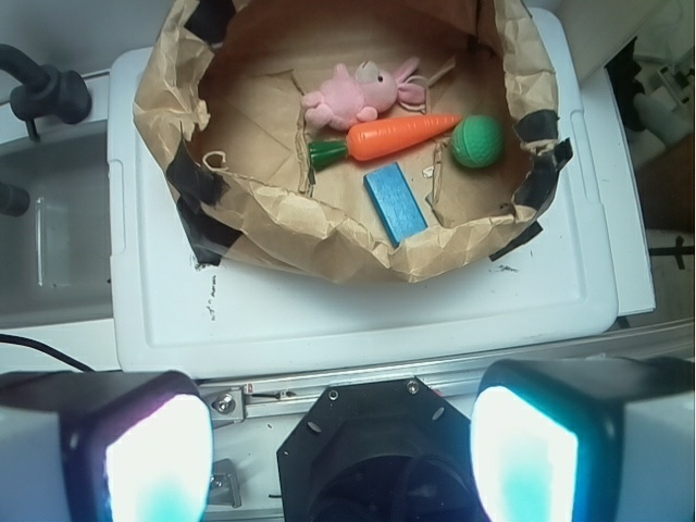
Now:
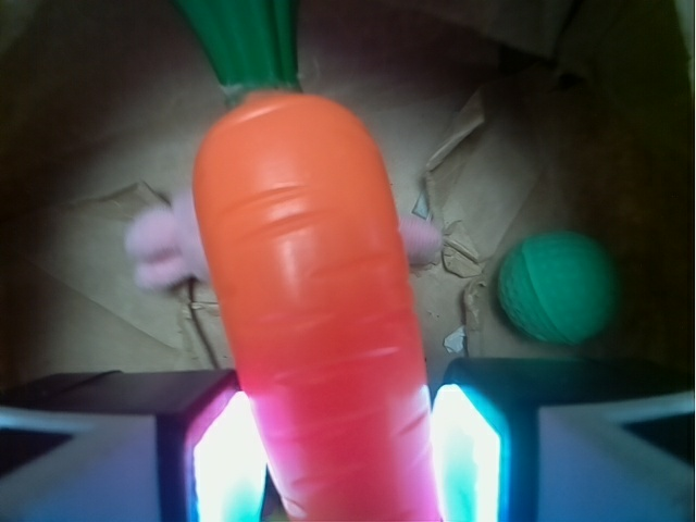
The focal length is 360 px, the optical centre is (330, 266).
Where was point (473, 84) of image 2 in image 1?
[454, 55]
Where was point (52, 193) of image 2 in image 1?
[244, 69]
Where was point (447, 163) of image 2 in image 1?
[436, 88]
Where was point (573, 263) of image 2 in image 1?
[482, 124]
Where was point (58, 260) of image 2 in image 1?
[239, 101]
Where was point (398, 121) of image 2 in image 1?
[416, 66]
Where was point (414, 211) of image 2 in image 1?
[417, 107]
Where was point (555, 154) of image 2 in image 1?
[488, 91]
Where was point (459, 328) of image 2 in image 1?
[431, 165]
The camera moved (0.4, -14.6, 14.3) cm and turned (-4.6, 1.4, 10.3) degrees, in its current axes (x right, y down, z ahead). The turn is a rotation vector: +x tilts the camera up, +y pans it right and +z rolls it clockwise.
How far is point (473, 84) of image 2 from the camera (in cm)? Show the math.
Match in image 1: (454, 55)
Lens distortion: too large to triangulate
Depth by eye ≈ 14.1 cm
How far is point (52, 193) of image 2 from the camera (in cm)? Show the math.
Match in image 1: (244, 69)
Lens distortion: too large to triangulate
Depth by eye ≈ 14.3 cm
